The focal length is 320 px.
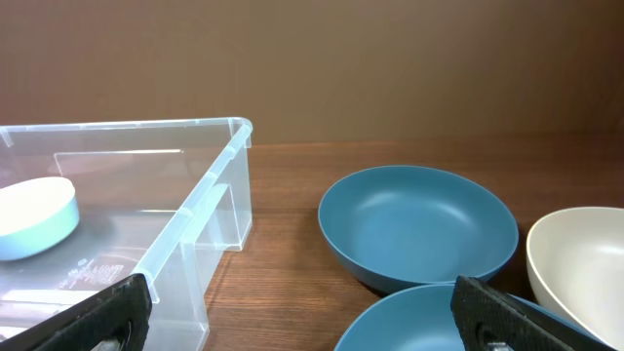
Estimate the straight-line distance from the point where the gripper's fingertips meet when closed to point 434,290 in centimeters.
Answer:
18.8

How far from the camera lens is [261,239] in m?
0.387

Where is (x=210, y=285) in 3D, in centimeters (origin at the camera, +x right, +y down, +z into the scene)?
(-10.4, 11.6, 33.0)

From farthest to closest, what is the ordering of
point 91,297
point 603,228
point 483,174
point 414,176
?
point 483,174 → point 414,176 → point 603,228 → point 91,297

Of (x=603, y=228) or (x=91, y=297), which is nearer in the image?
(x=91, y=297)

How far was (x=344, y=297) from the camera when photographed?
1.001 ft

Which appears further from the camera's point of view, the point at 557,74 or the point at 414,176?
the point at 557,74

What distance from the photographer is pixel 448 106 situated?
57.8 cm

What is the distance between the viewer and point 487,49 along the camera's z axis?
525 mm

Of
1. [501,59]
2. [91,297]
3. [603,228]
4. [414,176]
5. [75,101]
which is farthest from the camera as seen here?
[75,101]

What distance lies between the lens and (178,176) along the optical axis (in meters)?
0.415

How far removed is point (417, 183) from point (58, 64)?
0.661m

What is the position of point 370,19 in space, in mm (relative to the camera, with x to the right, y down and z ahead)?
(100, -250, 511)

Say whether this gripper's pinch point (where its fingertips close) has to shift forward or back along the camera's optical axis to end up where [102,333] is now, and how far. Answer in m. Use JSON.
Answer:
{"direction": "back", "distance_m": 0.023}

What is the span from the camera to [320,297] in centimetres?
30.7

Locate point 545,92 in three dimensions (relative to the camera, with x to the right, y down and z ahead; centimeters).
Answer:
(41.8, -14.5, 55.4)

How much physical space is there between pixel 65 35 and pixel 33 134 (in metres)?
0.246

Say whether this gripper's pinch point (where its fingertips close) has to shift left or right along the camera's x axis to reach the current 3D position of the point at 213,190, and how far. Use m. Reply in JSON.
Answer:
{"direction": "left", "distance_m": 0.085}

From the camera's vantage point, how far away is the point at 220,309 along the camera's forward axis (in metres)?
0.302

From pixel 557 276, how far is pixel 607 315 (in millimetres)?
42

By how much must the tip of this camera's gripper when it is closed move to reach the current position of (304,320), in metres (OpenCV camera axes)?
(-0.004, 0.098, 0.192)

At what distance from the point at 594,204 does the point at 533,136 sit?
221mm

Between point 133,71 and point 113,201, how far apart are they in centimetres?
26.3

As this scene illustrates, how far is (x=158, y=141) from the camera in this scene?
393mm

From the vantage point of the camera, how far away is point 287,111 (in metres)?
0.597

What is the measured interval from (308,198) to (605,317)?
32.8 cm

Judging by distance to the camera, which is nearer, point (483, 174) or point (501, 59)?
point (483, 174)
